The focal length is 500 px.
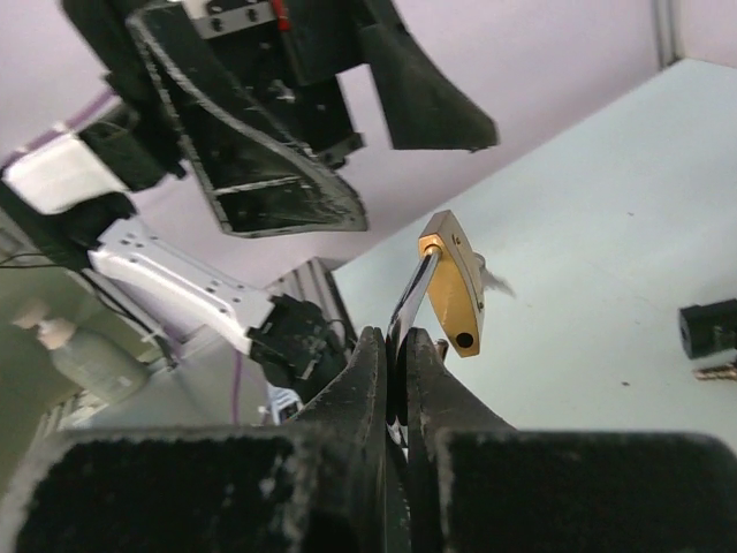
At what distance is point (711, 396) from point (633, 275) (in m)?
0.168

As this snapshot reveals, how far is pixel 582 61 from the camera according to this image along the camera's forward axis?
832 millimetres

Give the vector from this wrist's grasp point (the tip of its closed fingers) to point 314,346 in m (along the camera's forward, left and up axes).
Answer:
(0.407, 0.068, -0.060)

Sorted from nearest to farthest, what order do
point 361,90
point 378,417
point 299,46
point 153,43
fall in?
point 378,417, point 153,43, point 299,46, point 361,90

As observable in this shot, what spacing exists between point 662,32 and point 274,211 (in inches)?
35.70

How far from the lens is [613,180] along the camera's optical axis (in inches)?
26.55

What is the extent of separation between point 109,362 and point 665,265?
819 mm

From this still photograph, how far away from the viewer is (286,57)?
0.261 meters

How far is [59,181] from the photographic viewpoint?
0.450m

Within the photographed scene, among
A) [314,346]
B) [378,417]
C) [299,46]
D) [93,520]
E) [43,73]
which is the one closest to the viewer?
[93,520]

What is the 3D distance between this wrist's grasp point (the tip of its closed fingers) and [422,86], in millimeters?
160

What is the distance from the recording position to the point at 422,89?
0.258 meters

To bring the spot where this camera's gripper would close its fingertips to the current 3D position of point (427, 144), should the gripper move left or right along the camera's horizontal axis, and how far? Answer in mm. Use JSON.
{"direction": "right", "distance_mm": 24}

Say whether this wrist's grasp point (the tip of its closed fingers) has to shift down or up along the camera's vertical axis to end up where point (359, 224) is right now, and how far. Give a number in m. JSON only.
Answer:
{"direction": "up", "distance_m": 0.038}

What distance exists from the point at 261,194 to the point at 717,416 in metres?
0.421

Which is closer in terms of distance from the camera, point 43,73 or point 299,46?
point 299,46

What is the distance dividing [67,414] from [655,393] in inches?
37.37

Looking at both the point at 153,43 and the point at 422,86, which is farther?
the point at 422,86

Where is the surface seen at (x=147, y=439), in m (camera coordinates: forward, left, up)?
(0.036, 0.015, -0.011)

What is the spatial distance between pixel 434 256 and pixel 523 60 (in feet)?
2.430

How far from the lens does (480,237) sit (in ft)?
2.369

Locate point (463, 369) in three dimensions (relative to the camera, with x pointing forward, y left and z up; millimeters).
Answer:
(572, -111, -108)

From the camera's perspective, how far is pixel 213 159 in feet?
0.738

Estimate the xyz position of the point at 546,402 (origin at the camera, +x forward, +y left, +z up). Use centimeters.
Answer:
(49.2, -18.2, -12.8)

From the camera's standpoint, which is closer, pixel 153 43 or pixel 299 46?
pixel 153 43

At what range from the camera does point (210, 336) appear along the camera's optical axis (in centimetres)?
88.2

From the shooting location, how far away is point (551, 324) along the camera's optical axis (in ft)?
1.822
